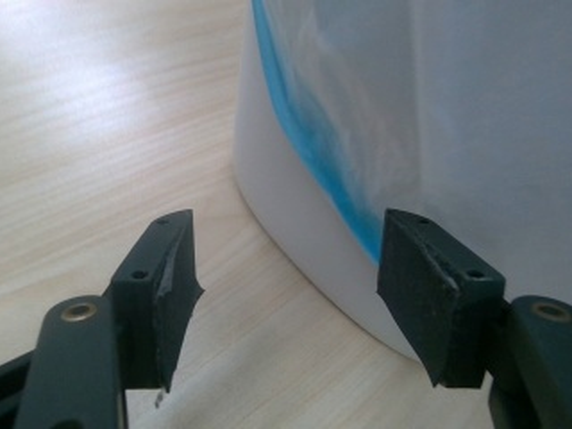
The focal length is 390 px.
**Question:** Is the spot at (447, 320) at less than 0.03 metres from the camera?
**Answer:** No.

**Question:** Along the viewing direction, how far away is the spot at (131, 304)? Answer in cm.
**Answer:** It's 7.0 centimetres away.

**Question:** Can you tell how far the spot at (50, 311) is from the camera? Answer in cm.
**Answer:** Approximately 6.4 centimetres.

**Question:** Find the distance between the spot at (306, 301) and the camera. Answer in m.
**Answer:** The spot at (306, 301) sits about 0.181 metres away.

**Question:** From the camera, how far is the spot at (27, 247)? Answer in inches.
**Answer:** 6.4 inches, roughly.

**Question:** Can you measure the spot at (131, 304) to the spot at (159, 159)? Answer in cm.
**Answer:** About 15.8 centimetres apart.

